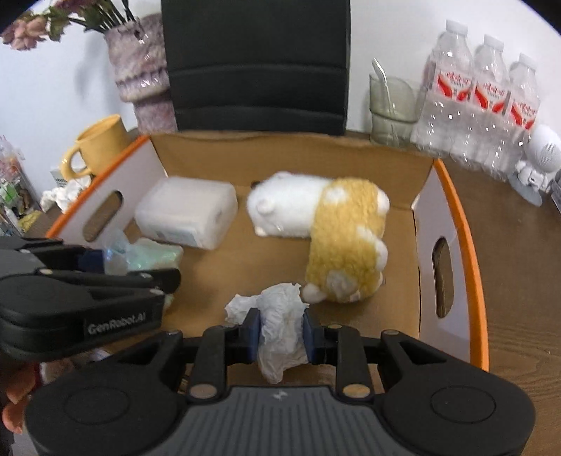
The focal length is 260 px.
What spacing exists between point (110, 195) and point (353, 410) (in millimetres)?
290

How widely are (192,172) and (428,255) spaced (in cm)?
27.9

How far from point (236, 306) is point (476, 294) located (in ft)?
0.47

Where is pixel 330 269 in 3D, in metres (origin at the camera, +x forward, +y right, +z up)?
(0.170, 0.032, -0.012)

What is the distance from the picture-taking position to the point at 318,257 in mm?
178

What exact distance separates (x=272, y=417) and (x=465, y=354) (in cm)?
12.2

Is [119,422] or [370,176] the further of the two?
[370,176]

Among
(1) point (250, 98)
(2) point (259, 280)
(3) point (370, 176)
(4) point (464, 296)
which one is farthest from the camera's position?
(1) point (250, 98)

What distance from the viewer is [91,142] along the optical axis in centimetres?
31.4

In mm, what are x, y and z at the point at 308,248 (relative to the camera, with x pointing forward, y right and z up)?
(234, 24, 3)

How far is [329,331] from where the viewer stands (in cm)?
9.9

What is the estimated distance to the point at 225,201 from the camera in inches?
9.12

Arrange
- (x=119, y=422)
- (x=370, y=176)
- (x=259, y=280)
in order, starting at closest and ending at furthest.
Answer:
(x=119, y=422) < (x=259, y=280) < (x=370, y=176)

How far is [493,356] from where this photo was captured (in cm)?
15.5

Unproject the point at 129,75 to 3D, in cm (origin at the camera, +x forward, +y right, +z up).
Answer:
(29.2, -24.5, 28.2)

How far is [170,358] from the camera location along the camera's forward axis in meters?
0.07

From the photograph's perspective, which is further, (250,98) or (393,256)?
(250,98)

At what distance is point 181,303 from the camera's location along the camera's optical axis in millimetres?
205

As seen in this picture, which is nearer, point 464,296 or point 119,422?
point 119,422

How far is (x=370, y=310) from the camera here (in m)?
0.19

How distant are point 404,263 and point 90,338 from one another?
0.771 feet

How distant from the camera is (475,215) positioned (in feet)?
0.86

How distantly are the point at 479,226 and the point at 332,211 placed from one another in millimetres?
209
